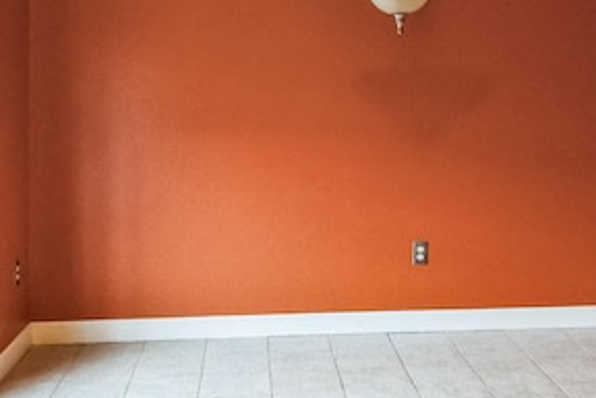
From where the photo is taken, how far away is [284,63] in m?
4.83

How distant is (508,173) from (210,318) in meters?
1.70

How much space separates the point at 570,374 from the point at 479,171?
46.9 inches

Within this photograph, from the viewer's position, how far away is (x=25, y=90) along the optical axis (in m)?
4.76

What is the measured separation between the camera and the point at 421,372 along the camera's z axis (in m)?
4.31

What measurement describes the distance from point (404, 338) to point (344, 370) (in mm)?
603

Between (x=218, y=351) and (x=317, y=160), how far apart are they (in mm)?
1057

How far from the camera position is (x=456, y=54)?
487cm

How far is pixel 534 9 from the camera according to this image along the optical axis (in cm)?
487

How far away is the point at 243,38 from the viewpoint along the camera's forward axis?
4817 mm

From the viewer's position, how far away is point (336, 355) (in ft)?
15.0

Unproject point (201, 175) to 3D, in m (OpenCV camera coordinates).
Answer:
(-0.48, -0.12, 4.88)

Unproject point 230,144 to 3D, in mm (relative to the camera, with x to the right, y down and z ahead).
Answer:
(-335, -278, 4869)

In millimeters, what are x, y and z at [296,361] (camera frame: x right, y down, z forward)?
(-1, 750, 4502)

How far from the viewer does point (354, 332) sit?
16.3 ft

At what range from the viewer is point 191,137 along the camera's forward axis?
15.9ft

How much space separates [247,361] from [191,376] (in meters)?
0.31

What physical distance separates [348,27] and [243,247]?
4.04ft
